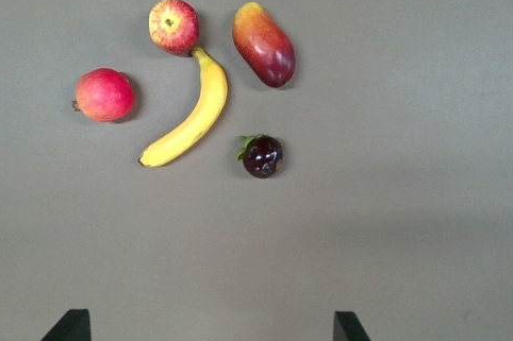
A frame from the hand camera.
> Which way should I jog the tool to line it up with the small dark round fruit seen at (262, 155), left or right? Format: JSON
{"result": "right"}
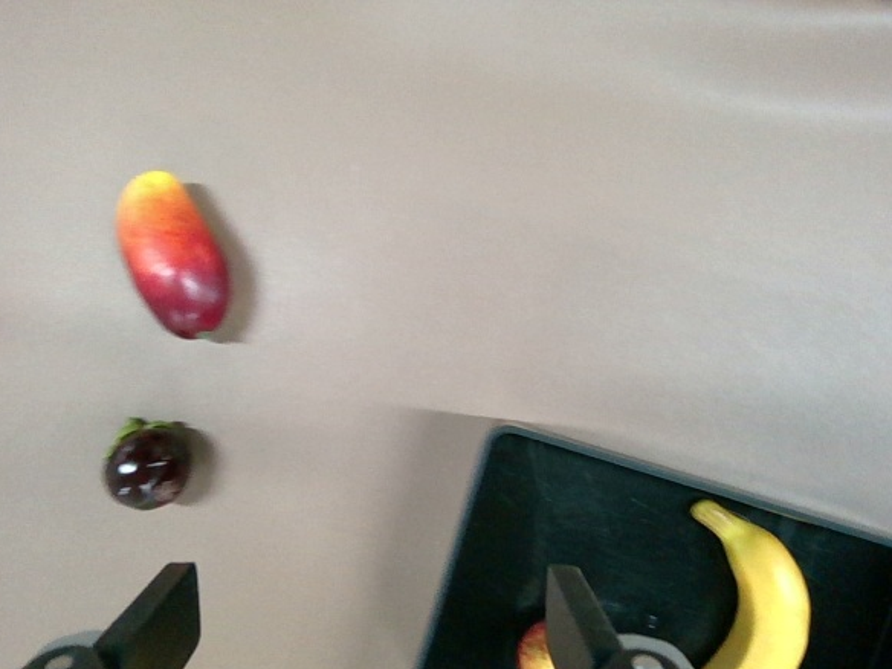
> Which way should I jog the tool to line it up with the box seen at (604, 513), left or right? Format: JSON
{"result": "right"}
